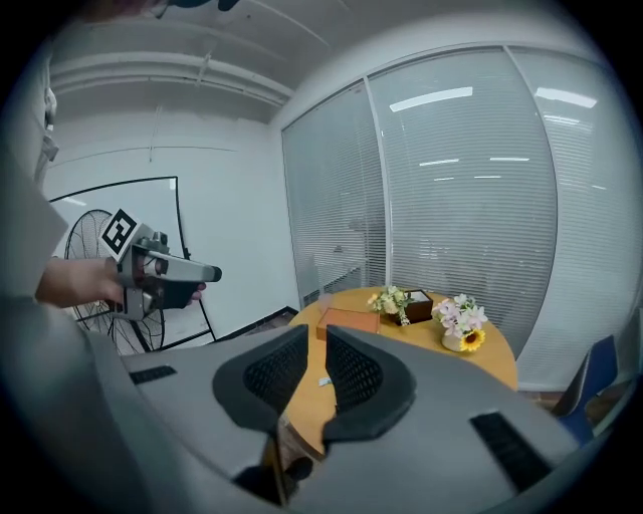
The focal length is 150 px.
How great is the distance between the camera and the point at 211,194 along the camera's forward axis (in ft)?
4.085

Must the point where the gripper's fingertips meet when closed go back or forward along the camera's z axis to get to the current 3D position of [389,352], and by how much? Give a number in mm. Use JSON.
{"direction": "back", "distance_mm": 41}

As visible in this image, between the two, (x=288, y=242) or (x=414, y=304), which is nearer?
(x=414, y=304)

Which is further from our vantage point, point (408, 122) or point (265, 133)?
point (265, 133)

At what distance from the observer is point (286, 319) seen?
1924 millimetres

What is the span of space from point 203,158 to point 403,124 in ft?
5.751

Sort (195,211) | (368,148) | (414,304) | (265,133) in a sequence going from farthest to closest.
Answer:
(265,133)
(195,211)
(368,148)
(414,304)

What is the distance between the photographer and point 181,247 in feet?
3.231

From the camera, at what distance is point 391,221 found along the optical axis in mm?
975

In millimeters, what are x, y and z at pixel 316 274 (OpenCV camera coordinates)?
(-50, 219, 1610)

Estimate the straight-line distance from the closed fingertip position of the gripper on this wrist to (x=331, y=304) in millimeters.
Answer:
708

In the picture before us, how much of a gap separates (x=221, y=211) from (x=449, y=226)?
187.0 centimetres

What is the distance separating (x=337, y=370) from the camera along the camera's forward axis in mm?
90

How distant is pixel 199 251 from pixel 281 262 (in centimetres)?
92.1

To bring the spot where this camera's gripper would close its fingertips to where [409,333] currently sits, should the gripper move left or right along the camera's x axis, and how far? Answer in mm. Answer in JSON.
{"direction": "right", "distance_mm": 389}

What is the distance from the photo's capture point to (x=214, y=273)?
0.646 feet

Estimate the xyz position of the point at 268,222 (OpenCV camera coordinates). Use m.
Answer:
(-0.606, -0.365, 1.672)

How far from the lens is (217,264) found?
1336 millimetres

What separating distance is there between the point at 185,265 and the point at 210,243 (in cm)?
143.2

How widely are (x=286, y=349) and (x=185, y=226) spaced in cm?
163.0

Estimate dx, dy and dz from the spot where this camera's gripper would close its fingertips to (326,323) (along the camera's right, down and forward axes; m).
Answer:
(0.025, 0.241, 0.499)

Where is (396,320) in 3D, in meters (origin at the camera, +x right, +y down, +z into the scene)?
(0.357, 0.319, 0.650)

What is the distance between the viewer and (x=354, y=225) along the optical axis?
3.873 ft

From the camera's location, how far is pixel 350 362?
0.253 feet

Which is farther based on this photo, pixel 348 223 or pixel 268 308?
pixel 268 308

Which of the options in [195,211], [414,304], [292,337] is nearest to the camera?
[292,337]

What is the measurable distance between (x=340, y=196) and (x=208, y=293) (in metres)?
1.547
